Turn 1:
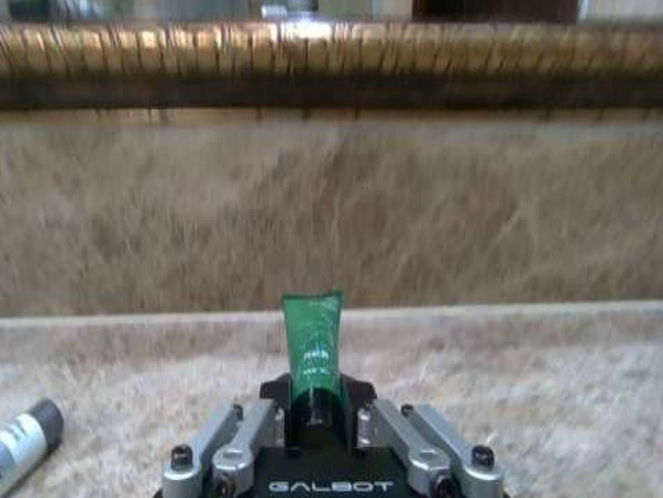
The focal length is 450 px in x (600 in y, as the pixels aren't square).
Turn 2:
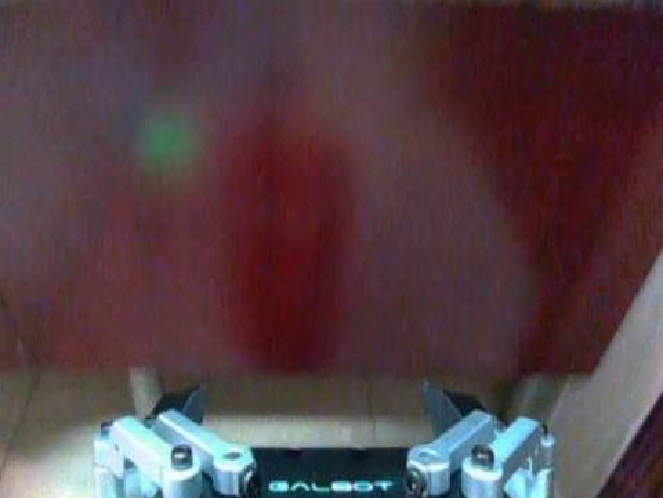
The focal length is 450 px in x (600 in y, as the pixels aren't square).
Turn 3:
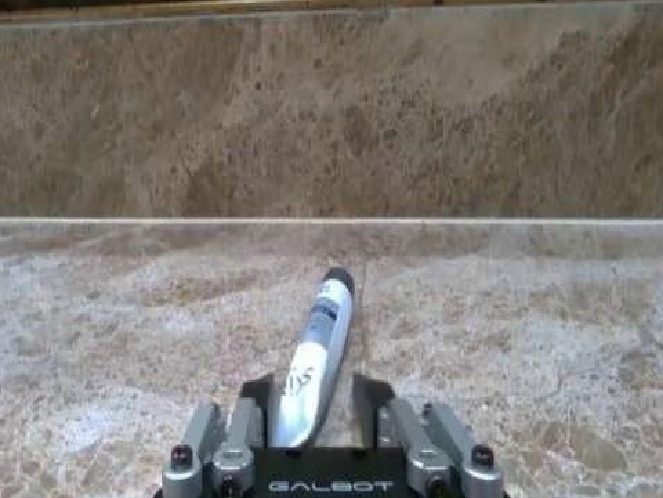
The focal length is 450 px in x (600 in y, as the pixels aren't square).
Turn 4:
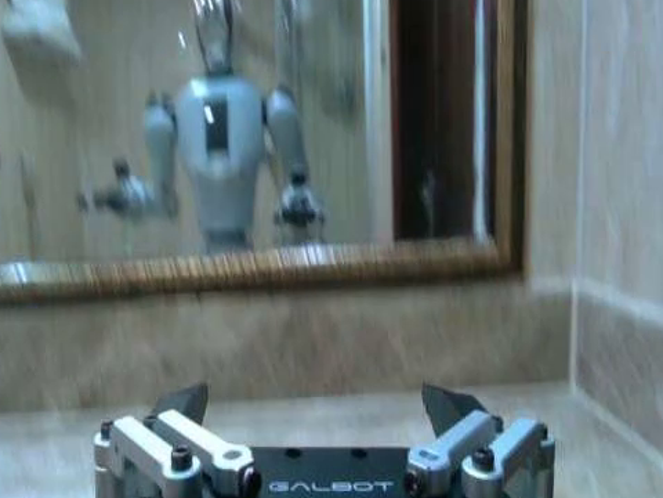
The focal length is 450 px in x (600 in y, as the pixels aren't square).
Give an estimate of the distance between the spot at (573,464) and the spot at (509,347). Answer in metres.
Going straight from the spot at (573,464) to the spot at (509,347) covers 0.187 metres.

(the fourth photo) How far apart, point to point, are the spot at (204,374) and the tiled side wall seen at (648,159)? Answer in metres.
In the real scene, the spot at (204,374) and the tiled side wall seen at (648,159) are separated by 0.633 metres, point to point.

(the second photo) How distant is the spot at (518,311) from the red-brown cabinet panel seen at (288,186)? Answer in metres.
distance from the red-brown cabinet panel seen at (288,186) to the spot at (518,311) is roughly 0.319 metres

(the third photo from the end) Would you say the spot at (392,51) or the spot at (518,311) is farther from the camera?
Looking at the spot at (392,51) and the spot at (518,311), the one further back is the spot at (518,311).

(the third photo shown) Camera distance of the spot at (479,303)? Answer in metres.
From the lens, the spot at (479,303) is about 0.290 metres away.

